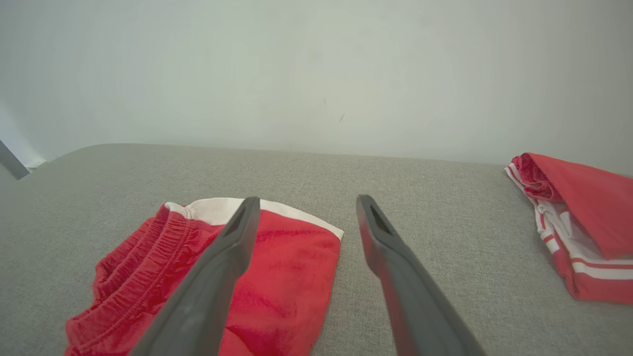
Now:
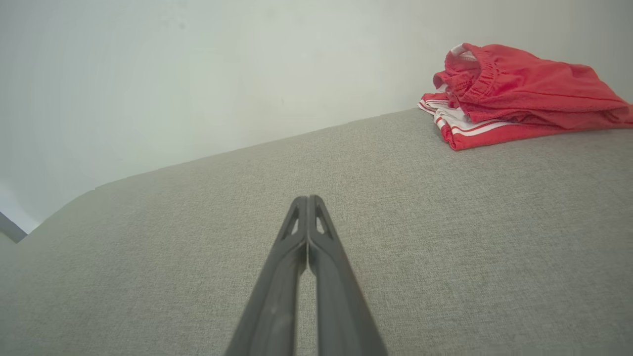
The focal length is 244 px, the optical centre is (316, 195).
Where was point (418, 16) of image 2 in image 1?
[531, 46]
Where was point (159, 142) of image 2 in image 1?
[176, 114]
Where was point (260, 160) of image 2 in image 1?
[290, 202]
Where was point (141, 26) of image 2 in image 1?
out of view
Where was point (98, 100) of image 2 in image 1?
[115, 50]
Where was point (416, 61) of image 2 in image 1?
[507, 100]
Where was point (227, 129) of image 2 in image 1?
[256, 119]
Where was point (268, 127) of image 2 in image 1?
[304, 129]
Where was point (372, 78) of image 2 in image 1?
[445, 106]
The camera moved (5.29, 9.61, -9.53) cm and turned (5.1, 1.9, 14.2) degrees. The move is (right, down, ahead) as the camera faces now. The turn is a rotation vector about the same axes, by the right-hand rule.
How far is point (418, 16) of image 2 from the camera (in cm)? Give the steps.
Same point in image 1: (531, 46)
Lens distortion: too large to triangulate
Depth ≈ 49.3 cm
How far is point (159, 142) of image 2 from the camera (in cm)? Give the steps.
Same point in image 1: (176, 114)
Lens distortion: small
With the camera's turn undone = (176, 114) rotated by (-5.1, -1.9, -14.2) degrees = (155, 173)
Disparity in y = 173 − 142 = 31 px
Pixels from centre = 173 − 195 = -22 px
Depth = (focal length × move down − pixels from centre × move ahead) ÷ disparity = (244 × 9.61 − (-22) × (-9.53)) ÷ 31 = (2344.84 − 209.66) ÷ 31 = 2135.18 ÷ 31 = 68.9 cm
